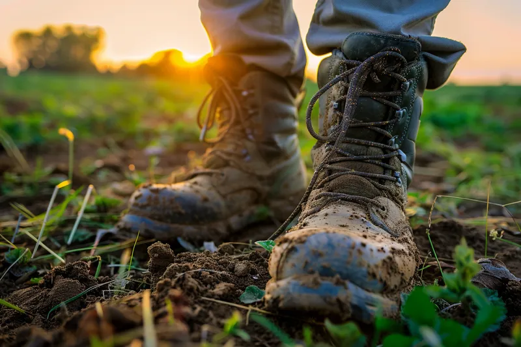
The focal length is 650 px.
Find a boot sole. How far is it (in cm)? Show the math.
Location: (208, 227)
Edges: (117, 228), (292, 211)
Span in the image = sqrt((292 - 117)**2 + (228 - 211)**2) = 176 px
Physical span ~ 18.5 cm
Depth = focal length * physical span / span in the image = 650 * 18.5 / 176 = 68.3 cm
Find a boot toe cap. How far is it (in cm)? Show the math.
Location: (345, 258)
Edges: (273, 250), (415, 265)
Span in the image = sqrt((415 - 273)**2 + (265 - 250)**2) = 143 px
Physical span ~ 10.2 cm
Depth = focal length * physical span / span in the image = 650 * 10.2 / 143 = 46.4 cm
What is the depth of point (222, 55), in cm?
71.0
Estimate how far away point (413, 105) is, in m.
0.58
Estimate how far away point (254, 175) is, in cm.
72.2
